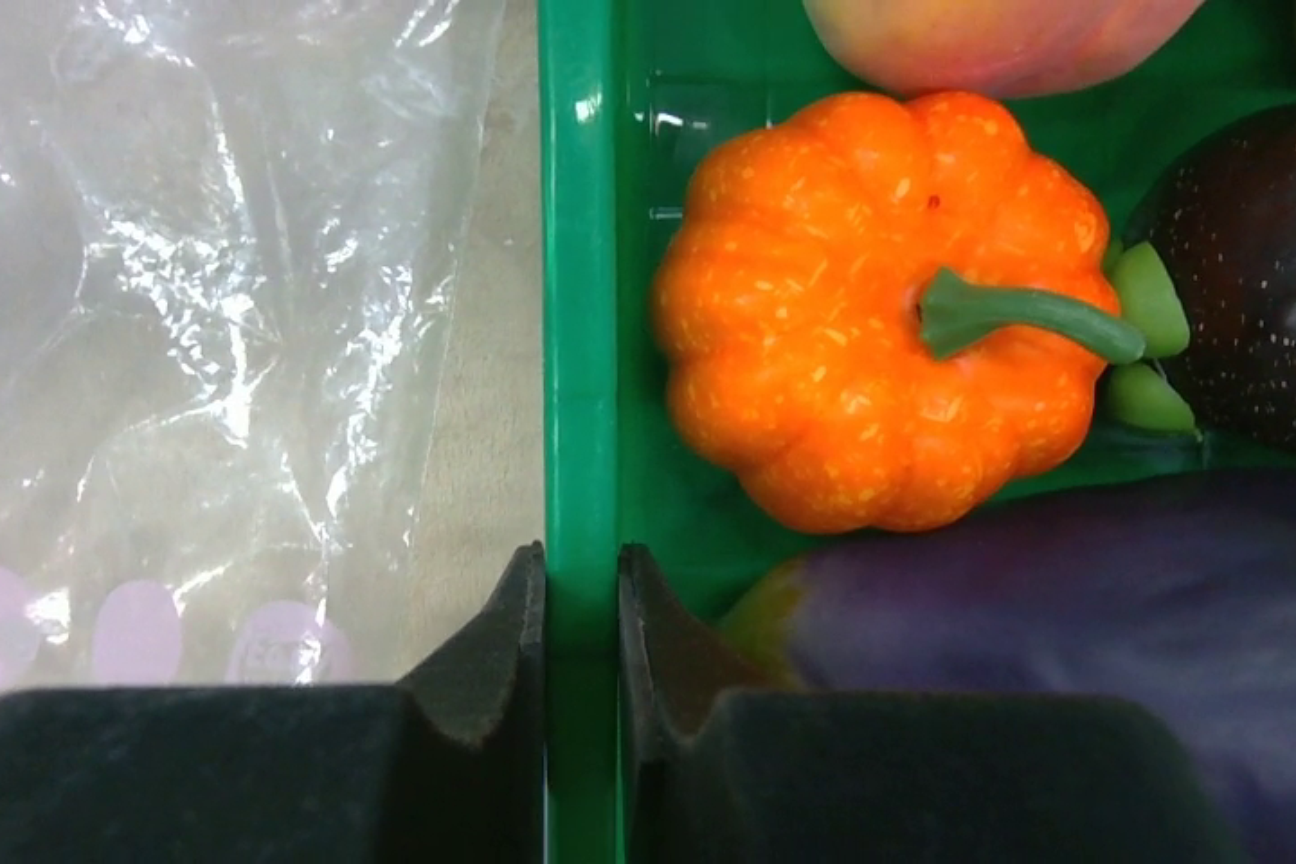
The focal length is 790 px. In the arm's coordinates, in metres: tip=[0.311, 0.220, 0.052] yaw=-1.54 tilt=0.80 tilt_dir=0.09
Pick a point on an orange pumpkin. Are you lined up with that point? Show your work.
Orange pumpkin: at (872, 306)
Spot straight below the gripper: (585, 580)
Offset right in the picture ≈ 0.049 m
Offset up in the picture ≈ 0.049 m
Picture right, in the arm's axes = (cos(yaw), sin(yaw)) = (cos(-1.54), sin(-1.54)) = (0.031, -1.000)
Picture up, in the arm's axes = (-sin(yaw), cos(yaw)) = (1.000, 0.031)
Move = offset right × picture right + offset up × picture up = 0.049 × (0.031, -1.000) + 0.049 × (1.000, 0.031) = (0.051, -0.047) m
New position = tip + move = (0.311, 0.220) + (0.051, -0.047) = (0.362, 0.173) m
Length of the move = √(0.051² + (-0.047)²) = 0.069 m
Lined up (within 0.02 m)? 0.069 ≥ 0.02, so no
